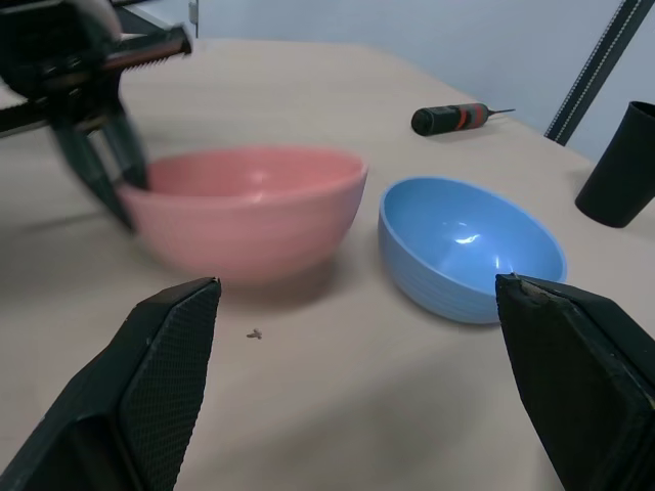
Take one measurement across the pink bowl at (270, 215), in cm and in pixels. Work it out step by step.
True size ~ 12.2 cm
Opposite edges: (131, 215), (354, 215)
Size in the image = 354 - 131 = 223 px
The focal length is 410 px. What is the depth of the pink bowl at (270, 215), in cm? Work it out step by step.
Depth = focal length * true size / size in the image = 410 * 12.2 / 223 = 22.4 cm
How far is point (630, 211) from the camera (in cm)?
42.7
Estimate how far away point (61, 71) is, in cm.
18.4
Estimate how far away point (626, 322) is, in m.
0.067
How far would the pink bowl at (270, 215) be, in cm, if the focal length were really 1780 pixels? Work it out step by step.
Depth = focal length * true size / size in the image = 1780 * 12.2 / 223 = 97.4 cm
